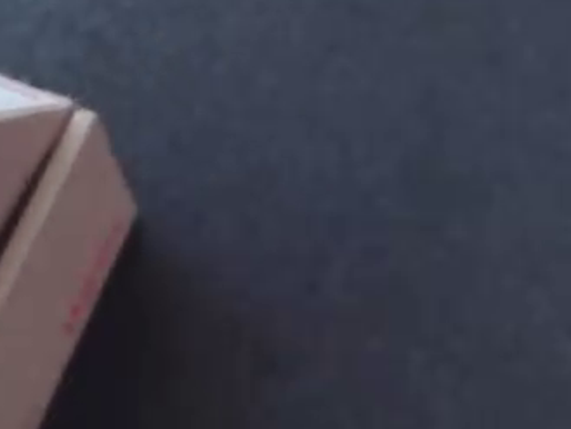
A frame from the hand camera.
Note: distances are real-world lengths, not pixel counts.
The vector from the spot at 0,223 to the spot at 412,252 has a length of 15.5 cm.
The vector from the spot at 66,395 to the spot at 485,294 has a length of 15.3 cm.
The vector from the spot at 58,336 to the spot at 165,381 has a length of 4.2 cm.
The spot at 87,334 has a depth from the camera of 33.5 cm.
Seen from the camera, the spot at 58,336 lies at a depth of 31.2 cm.
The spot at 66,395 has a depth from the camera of 32.7 cm.
